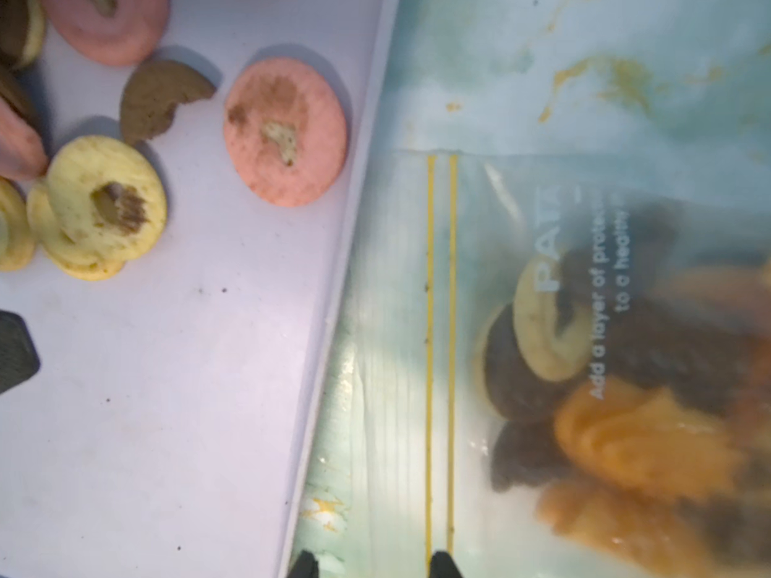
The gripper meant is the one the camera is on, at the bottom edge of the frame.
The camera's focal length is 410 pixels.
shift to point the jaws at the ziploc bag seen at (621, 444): Right by 0.060 metres, up by 0.024 metres.
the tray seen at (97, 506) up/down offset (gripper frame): Down by 0.053 metres.
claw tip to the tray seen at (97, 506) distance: 0.144 metres.
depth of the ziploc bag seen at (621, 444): 0.097 metres.
